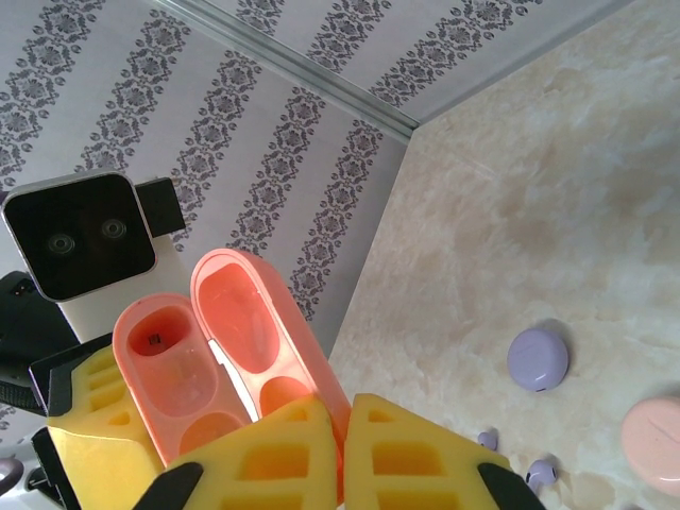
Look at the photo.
How far away does point column 429, row 126 sit from the point where this was shot in inches? Digits only.
28.9
How far away does point column 258, row 333 sit from the point where this was shot in inches? Digits only.
4.2
How far away does point column 100, row 251 sit from the point where this was shot in inches? Digits only.
6.3
How far away does point column 361, row 234 sit from the point where this was shot in inches? Digits only.
33.2
How far away does point column 529, row 429 sit from the point where this was shot in inches? Digits only.
12.5
How far away does point column 576, row 360 sit from the point where this was shot in inches? Digits only.
12.0
What's the range from the camera to point column 547, row 33 in inches? Digits only.
20.2
